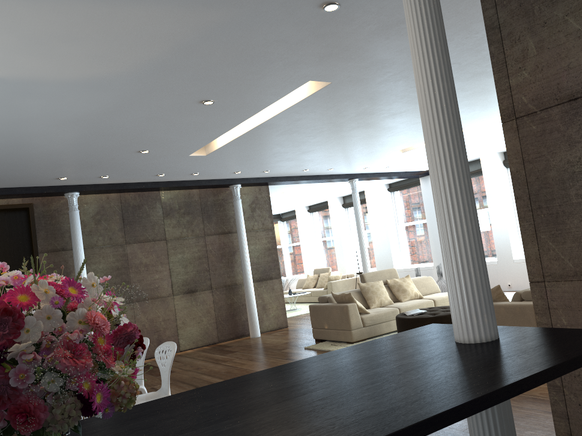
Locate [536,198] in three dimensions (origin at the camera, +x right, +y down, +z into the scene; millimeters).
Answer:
(1475, -119, 3197)

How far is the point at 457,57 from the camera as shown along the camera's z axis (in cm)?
493

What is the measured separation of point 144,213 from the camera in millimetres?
9417

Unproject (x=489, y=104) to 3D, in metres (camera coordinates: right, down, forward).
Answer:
(2.59, -1.49, 6.93)

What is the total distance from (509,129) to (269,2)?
67.0 inches

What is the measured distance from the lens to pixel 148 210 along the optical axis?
946 cm

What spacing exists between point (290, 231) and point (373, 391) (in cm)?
1740

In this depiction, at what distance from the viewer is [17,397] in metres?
1.22

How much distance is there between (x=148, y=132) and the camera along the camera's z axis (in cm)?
599

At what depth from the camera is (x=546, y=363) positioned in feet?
5.50

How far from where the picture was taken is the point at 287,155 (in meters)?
8.46

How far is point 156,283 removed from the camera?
30.7 feet

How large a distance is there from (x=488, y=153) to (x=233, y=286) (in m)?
6.19

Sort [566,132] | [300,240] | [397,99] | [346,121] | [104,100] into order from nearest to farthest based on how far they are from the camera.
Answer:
1. [566,132]
2. [104,100]
3. [397,99]
4. [346,121]
5. [300,240]

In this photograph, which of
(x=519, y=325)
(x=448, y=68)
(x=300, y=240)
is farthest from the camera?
(x=300, y=240)

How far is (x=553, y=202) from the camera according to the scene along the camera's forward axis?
3.11 meters

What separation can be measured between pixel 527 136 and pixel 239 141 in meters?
4.40

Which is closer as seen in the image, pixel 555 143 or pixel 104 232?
pixel 555 143

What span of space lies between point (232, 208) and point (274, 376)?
8431 mm

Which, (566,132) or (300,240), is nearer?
(566,132)

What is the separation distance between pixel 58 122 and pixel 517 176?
4180 millimetres

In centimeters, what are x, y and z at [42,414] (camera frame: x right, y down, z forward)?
(-57, 45, 122)

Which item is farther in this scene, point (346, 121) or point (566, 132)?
point (346, 121)
